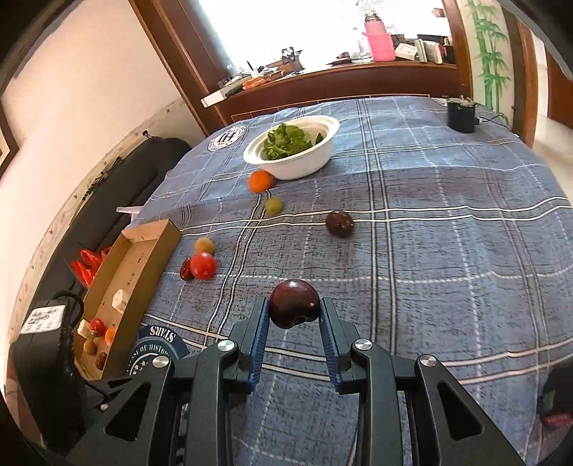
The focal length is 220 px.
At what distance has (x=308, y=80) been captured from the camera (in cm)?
61.6

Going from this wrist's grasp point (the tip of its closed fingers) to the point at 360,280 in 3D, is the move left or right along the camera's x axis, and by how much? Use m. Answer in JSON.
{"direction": "right", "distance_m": 0.057}

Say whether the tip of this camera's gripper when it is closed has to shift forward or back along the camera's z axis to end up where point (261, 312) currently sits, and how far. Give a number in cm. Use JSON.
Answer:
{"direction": "back", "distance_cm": 2.4}

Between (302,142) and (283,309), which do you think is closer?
(283,309)

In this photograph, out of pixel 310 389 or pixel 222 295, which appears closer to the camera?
pixel 310 389

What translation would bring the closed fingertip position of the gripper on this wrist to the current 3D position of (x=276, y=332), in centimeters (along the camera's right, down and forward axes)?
(-1.5, 3.7, 4.8)

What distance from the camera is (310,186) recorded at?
0.283 m

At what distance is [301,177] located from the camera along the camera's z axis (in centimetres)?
30.2

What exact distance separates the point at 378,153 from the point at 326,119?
0.097 meters

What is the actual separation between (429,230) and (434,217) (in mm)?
19

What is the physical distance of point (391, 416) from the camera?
0.141 ft

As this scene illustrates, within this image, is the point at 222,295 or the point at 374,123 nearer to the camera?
the point at 222,295

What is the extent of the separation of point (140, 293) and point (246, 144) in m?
0.409

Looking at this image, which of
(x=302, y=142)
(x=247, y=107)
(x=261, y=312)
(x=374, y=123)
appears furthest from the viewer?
(x=247, y=107)

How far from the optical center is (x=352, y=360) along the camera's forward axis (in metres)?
0.075

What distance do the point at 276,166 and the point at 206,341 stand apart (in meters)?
0.226

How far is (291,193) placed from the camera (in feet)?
0.963

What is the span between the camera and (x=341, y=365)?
0.236 feet

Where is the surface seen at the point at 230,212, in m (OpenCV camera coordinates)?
(-0.092, -0.050, 0.317)

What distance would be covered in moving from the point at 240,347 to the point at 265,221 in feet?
0.682

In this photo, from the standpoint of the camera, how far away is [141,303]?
0.803 ft

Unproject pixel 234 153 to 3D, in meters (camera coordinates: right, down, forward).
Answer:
(-0.136, -0.218, 0.475)

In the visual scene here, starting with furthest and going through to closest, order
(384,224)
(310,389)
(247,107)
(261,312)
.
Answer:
(247,107) → (384,224) → (310,389) → (261,312)

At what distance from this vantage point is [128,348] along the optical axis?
0.688 feet

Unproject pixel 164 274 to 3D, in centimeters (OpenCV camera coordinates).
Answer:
(-18.8, 4.1, 28.5)

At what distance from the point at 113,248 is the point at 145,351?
0.931 feet

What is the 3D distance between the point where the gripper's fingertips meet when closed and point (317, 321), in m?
0.054
